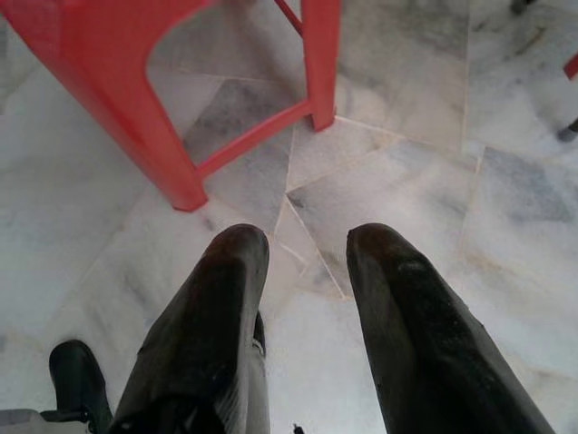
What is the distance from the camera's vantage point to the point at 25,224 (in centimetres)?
63.7

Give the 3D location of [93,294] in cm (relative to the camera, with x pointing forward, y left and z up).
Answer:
(62.3, 33.6, -13.3)

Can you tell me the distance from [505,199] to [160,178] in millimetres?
597

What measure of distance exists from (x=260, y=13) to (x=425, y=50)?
1.070 ft

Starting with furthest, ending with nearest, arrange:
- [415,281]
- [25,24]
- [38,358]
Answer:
[38,358]
[25,24]
[415,281]

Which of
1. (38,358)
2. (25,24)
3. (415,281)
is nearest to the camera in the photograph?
(415,281)

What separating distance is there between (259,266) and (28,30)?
0.256 meters

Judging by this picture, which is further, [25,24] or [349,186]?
[349,186]

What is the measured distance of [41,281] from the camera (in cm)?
62.4

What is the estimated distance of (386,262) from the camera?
7.4cm

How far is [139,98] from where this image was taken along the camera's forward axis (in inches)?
12.75

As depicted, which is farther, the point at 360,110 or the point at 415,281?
the point at 360,110

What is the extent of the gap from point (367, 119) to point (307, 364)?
0.449 m

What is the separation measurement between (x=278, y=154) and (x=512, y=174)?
43.4cm

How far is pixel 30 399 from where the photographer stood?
597 millimetres

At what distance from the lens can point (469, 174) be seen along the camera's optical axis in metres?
0.670

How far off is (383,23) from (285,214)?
0.424 m

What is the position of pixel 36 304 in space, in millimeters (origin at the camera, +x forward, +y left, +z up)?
(618, 429, -149)

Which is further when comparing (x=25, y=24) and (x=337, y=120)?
(x=337, y=120)

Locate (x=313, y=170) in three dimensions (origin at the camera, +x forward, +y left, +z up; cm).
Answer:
(66.3, -4.4, 8.5)

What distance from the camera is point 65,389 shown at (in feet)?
1.858

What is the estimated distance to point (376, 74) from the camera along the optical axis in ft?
2.268

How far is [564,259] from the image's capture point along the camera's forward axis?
25.80 inches
